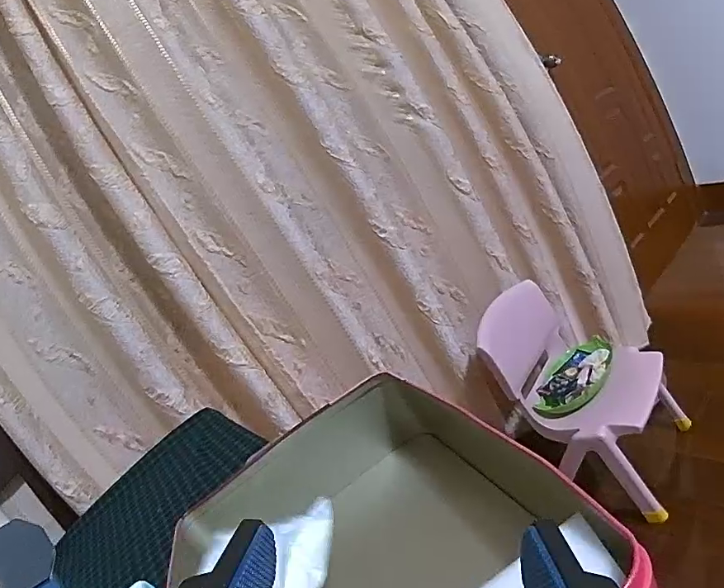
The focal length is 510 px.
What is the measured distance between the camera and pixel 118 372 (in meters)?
0.814

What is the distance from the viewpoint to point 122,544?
469 millimetres

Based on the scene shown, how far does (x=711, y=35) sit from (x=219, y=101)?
2.005 metres

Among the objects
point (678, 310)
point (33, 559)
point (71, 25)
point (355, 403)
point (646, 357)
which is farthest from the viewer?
point (678, 310)

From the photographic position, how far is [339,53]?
102.8cm

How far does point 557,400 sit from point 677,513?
1.279 feet

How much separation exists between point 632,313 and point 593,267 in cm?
22.2

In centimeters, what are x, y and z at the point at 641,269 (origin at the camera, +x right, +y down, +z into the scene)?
(104.1, -13.1, 172.5)

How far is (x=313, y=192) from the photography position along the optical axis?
0.982m

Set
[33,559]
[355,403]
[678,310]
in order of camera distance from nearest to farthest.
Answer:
1. [33,559]
2. [355,403]
3. [678,310]

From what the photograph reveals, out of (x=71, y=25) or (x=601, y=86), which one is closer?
(x=71, y=25)

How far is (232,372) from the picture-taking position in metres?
0.850

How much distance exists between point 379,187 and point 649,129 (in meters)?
1.527

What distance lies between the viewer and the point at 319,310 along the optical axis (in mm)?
925

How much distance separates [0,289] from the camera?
2.419ft

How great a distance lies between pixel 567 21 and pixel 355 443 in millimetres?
1938

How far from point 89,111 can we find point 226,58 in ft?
0.926

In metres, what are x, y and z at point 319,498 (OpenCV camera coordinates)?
(-0.031, 0.140, 0.331)

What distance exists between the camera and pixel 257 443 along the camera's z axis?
1.631 feet

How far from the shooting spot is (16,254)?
2.474 feet

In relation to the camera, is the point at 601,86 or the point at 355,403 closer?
the point at 355,403

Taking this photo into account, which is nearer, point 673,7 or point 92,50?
point 92,50

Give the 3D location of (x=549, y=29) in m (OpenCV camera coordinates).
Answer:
(0.642, -0.999, 1.596)
